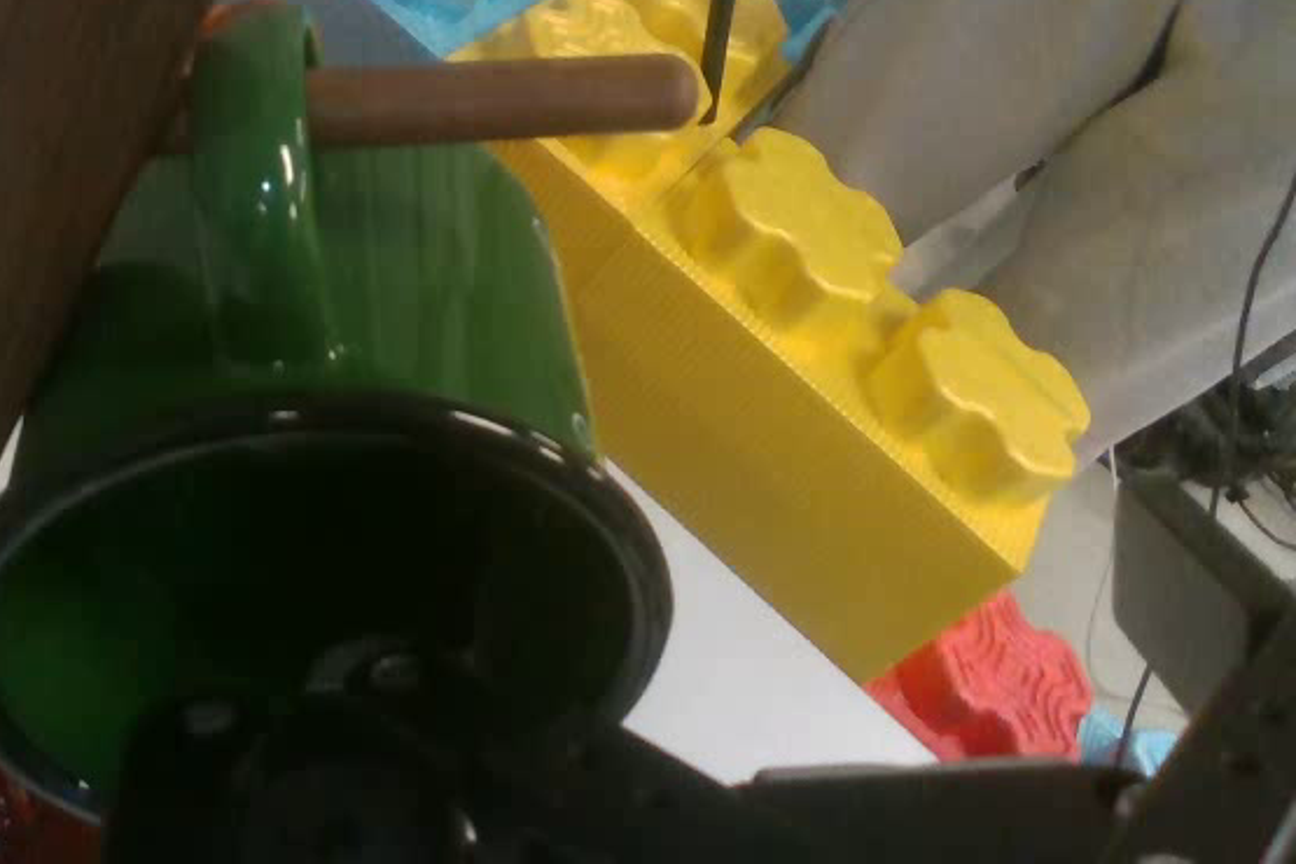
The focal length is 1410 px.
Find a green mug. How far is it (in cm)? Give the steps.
Position in the image: (353, 314)
Endpoints: (59, 350), (664, 639)
Span in pixels = sqrt((664 - 59)^2 + (639 - 350)^2) = 670 px
Actual span: about 8.5 cm
Distance = focal length * actual span / span in pixels = 1410 * 8.5 / 670 = 17.9 cm
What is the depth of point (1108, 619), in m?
1.67
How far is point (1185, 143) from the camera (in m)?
0.85
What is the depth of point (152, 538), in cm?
21.2
